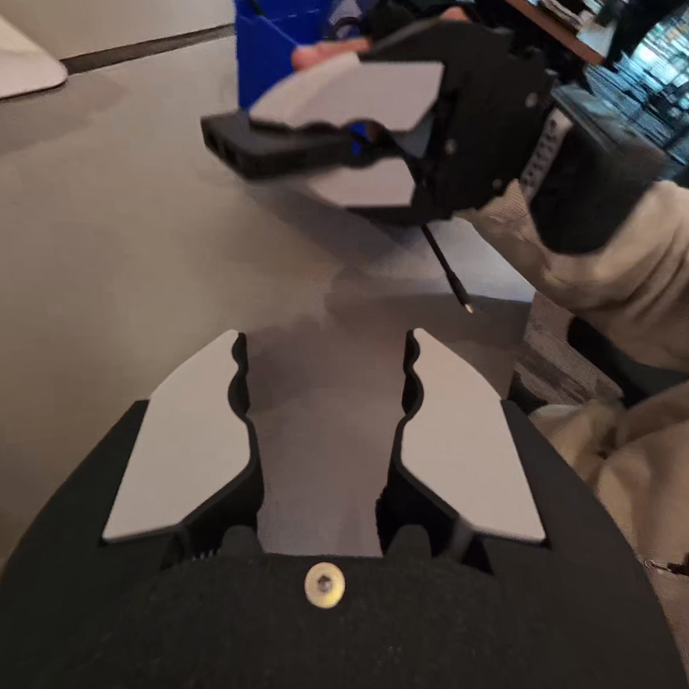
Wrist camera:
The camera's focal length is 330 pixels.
(1) Along the viewing direction, how far away is the black switch at column 234, row 142?
A. 9.6 centimetres
B. 14.6 centimetres
Solution: B. 14.6 centimetres
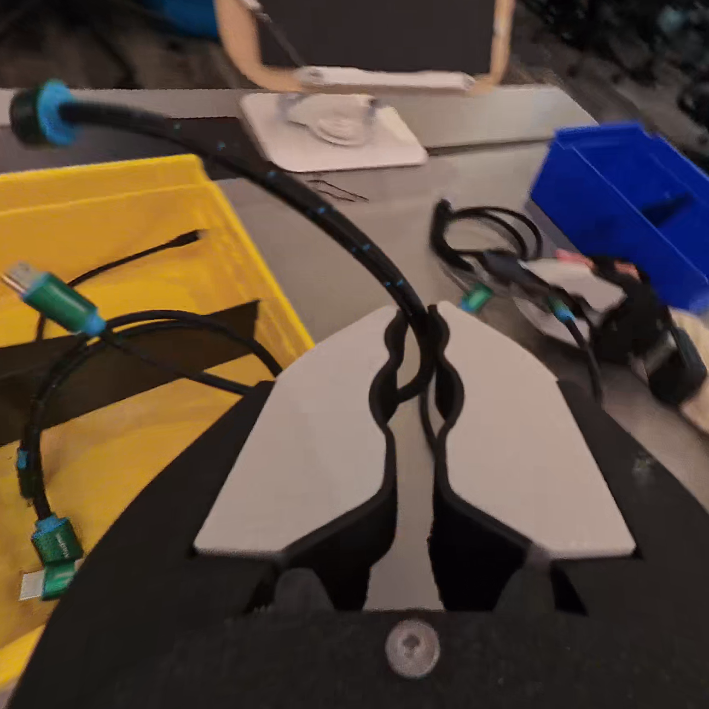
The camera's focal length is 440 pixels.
(2) Along the viewing direction, how far away is the black divider at column 64, row 379?
A. 30.9 centimetres
B. 54.8 centimetres
C. 17.4 centimetres
Solution: A. 30.9 centimetres
